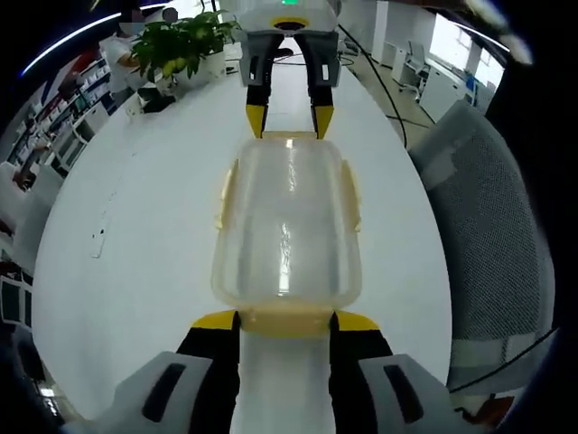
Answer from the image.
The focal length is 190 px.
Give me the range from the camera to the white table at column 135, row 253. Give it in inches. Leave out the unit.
8.7

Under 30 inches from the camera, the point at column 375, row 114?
Yes

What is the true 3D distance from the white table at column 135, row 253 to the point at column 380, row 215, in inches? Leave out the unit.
14.1

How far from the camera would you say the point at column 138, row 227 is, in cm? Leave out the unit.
24.1

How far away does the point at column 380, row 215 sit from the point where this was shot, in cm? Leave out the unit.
23.8

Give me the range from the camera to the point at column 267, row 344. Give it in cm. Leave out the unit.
17.0

